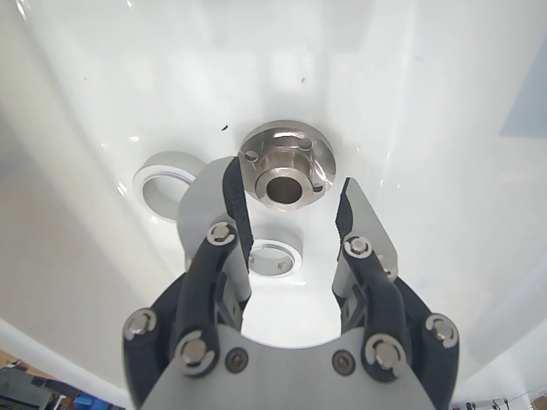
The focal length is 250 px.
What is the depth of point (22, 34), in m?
0.11
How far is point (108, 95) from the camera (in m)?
0.13
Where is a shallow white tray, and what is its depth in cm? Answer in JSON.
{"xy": [93, 35], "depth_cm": 11.1}
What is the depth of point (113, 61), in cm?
11.8
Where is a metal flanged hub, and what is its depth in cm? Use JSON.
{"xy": [287, 174], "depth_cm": 12.4}
